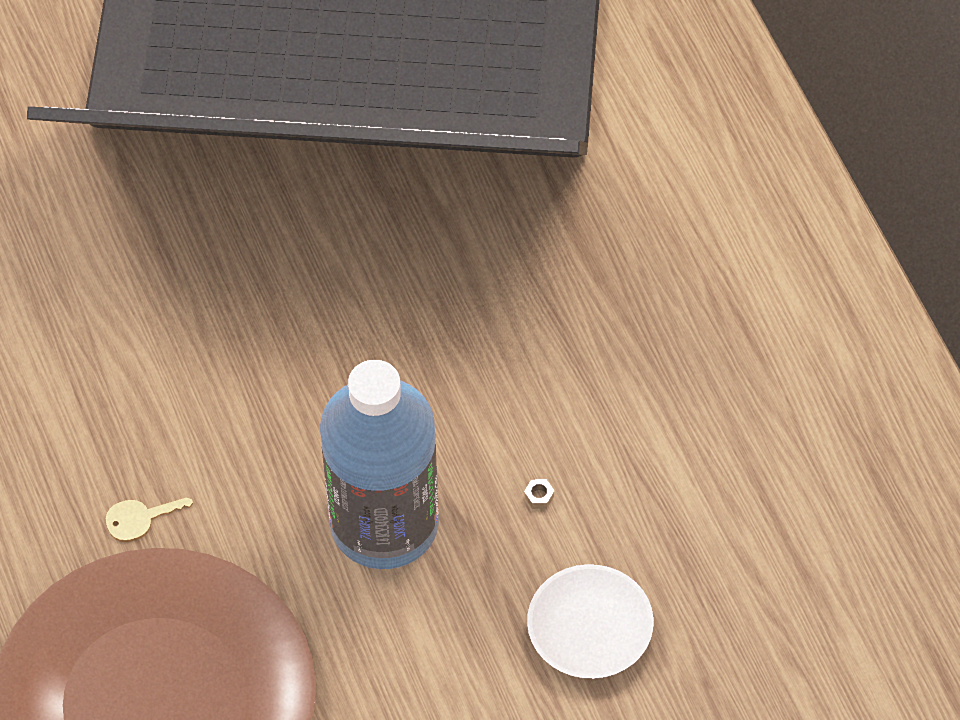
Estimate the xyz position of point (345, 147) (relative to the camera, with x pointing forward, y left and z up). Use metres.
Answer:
(2.282, 0.089, 0.141)

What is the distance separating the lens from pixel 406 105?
89.86 inches

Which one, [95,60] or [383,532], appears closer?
[383,532]

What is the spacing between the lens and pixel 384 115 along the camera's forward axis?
2.280 meters

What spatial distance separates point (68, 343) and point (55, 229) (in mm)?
88

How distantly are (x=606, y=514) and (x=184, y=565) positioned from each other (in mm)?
263

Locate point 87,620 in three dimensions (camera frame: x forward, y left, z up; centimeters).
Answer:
(209.9, 23.9, -15.9)

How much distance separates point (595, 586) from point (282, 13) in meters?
0.474

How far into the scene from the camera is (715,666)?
2.089m

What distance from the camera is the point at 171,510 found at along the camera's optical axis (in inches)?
84.39

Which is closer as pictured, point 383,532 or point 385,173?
point 383,532

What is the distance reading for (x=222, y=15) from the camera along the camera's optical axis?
7.615ft

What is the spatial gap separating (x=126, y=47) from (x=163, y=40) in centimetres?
2.5

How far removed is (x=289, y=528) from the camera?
2139 millimetres

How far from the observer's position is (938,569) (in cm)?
212.0

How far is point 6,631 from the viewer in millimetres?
2105

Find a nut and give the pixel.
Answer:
[539,501]

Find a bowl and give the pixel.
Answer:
[590, 621]

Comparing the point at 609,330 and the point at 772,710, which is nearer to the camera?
the point at 772,710
